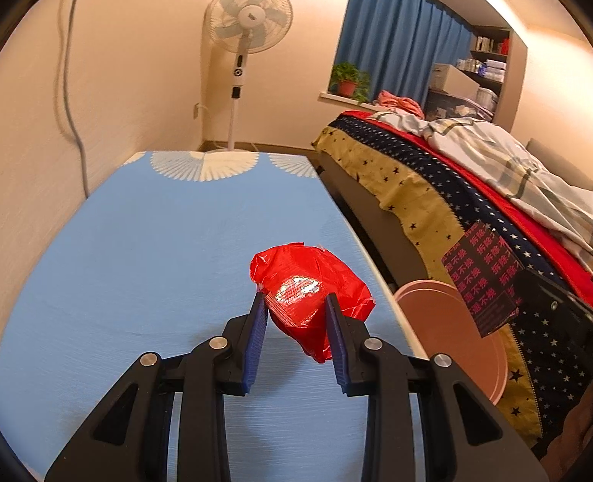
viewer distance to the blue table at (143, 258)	0.243 m
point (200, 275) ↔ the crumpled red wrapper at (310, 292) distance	0.168 m
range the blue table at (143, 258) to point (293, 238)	0.201 m
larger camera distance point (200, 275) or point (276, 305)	Point (200, 275)
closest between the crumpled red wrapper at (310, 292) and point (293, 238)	The crumpled red wrapper at (310, 292)
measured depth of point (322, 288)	0.126 m
